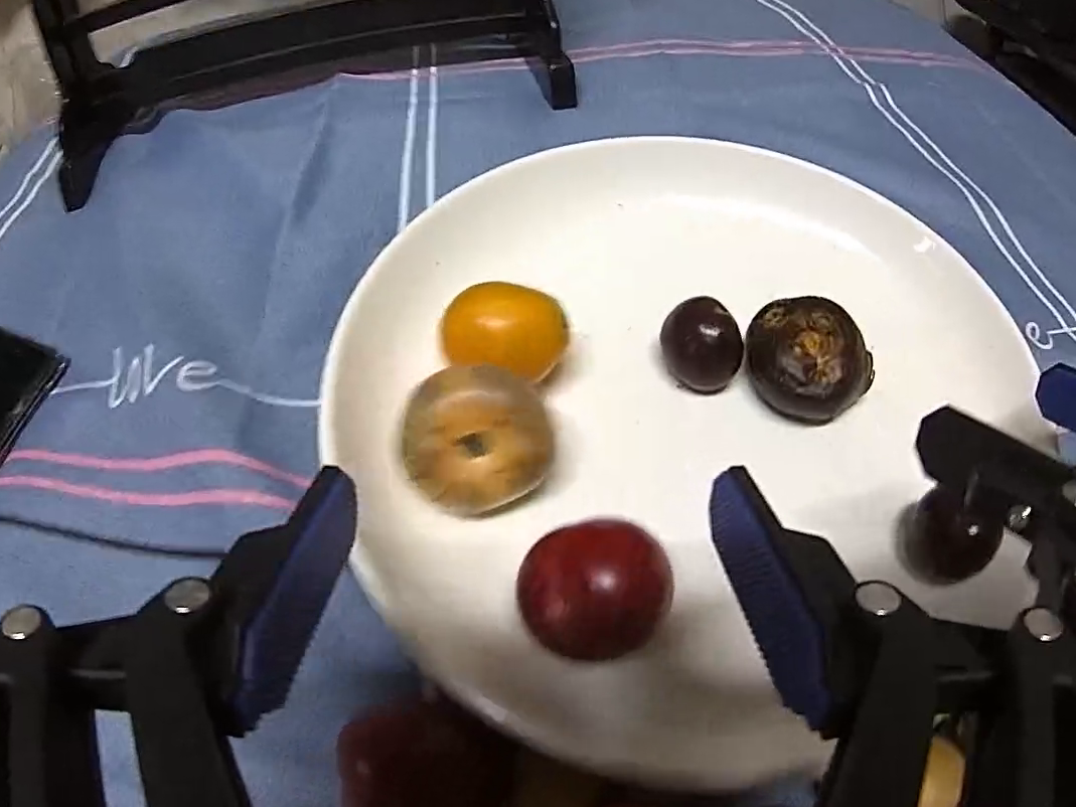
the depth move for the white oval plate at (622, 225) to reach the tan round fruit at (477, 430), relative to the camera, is closer
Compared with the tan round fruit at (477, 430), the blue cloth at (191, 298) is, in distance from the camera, farther.
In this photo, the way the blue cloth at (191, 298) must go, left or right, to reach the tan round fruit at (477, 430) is right.
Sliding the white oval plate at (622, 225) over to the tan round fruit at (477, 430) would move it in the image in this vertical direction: down.
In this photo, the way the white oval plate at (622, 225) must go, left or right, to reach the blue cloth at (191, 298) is left.
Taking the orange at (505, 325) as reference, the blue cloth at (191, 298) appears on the left side in the photo.
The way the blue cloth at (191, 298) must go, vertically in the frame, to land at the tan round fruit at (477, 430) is down.
